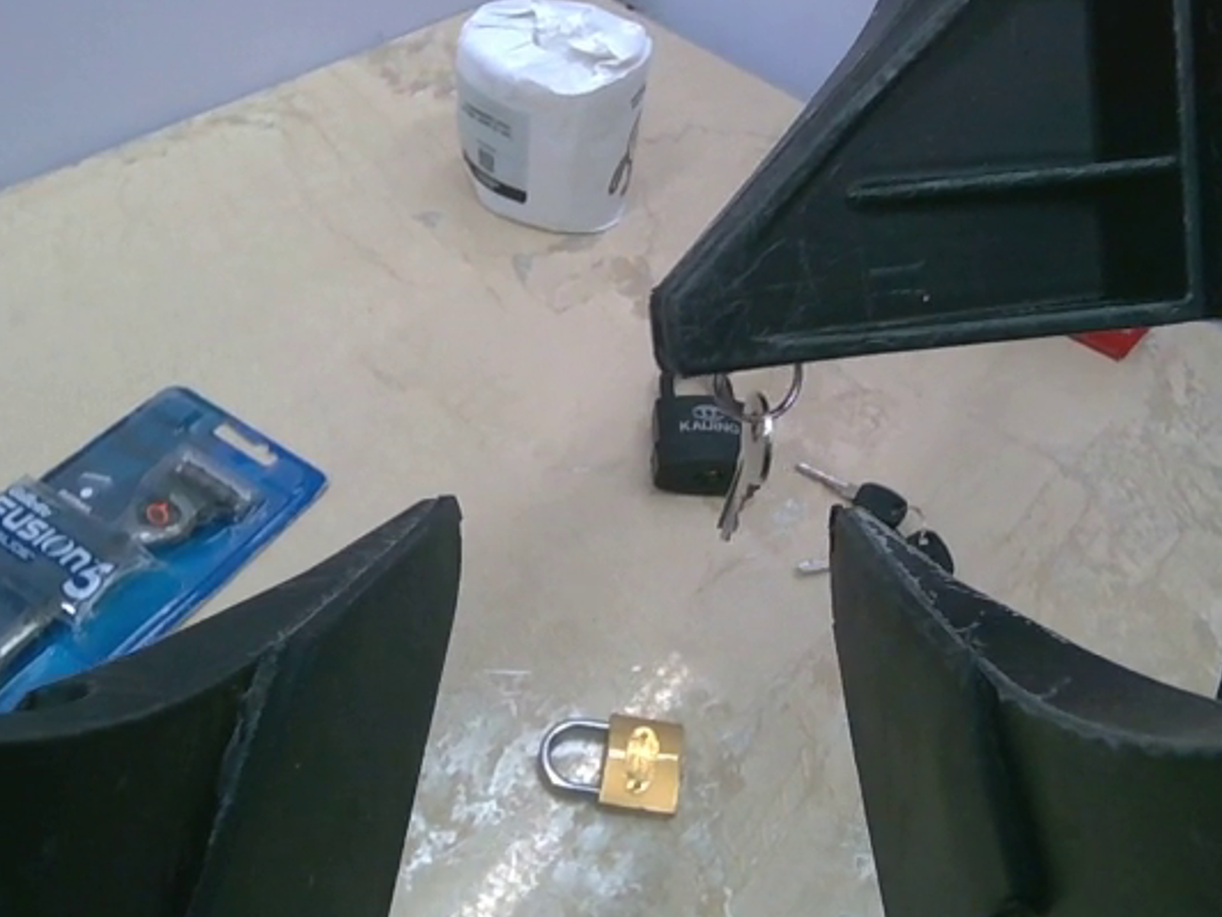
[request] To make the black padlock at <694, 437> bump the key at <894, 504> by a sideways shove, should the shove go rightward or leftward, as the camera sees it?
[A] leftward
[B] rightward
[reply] [B] rightward
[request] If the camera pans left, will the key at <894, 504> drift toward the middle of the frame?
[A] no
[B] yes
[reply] [A] no
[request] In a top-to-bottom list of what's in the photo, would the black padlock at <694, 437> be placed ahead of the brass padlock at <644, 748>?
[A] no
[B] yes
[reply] [B] yes
